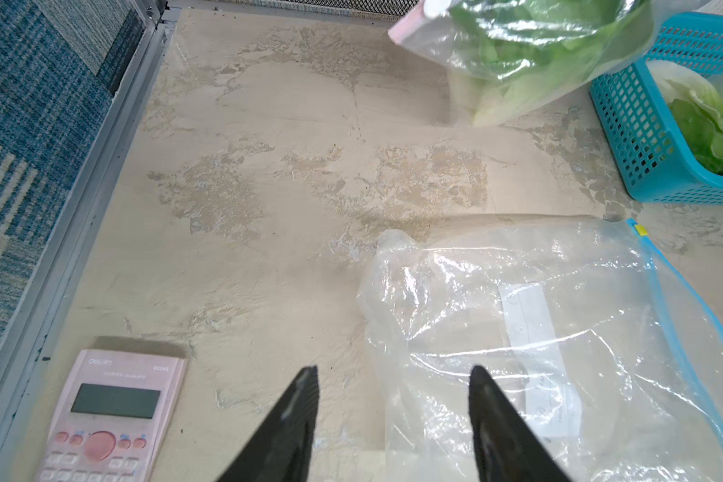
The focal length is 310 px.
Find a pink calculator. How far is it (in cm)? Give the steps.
Pixel: (116, 401)
Opposite edges: (56, 407), (161, 439)
Apparent size = sqrt((161 - 56)^2 + (439 - 407)^2) = 110 px
Real size ≈ 8.4 cm
Depth = focal length * real size / apparent size = 310 * 8.4 / 110 = 23.7 cm
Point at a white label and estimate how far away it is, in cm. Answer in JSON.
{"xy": [553, 406], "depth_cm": 29.5}
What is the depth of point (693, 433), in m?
0.301
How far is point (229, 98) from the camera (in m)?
0.394
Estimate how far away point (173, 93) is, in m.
0.388
